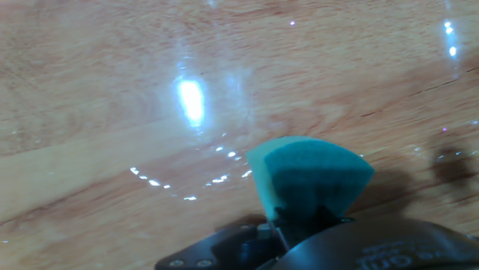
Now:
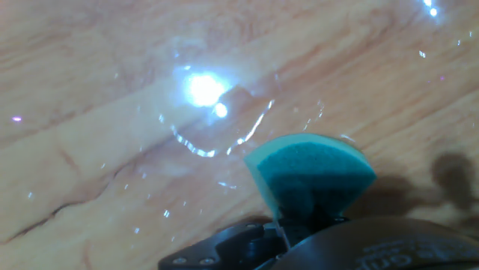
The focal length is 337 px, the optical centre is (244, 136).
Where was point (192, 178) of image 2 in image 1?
[69, 245]
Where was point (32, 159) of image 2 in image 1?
out of view
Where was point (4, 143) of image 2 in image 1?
out of view
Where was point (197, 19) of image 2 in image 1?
[103, 92]
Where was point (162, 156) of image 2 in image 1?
[43, 218]
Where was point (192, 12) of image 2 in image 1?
[100, 84]
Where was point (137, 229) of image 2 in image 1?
out of view
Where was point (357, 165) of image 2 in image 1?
moved
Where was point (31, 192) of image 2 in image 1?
out of view
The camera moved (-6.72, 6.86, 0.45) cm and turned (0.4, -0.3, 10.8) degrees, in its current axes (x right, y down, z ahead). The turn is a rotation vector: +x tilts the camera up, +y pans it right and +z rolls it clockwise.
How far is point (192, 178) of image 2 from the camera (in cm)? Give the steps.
Same point in image 1: (69, 245)
Lens distortion: small
Without the rotation = (69, 245) rotated by (-0.4, 0.3, -10.8) degrees = (94, 278)
Disparity in y = 278 - 178 = 100 px
Pixels from centre = 278 - 136 = 142 px
Depth = (focal length · move down - pixels from centre · move ahead) / disparity = (337 · 6.86 - 142 · 0.45) / 100 = (2311.82 - 63.9) / 100 = 2247.92 / 100 = 22.5 cm
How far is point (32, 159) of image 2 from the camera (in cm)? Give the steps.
Same point in image 1: out of view, so can't triangulate
Estimated depth ≈ 22.7 cm
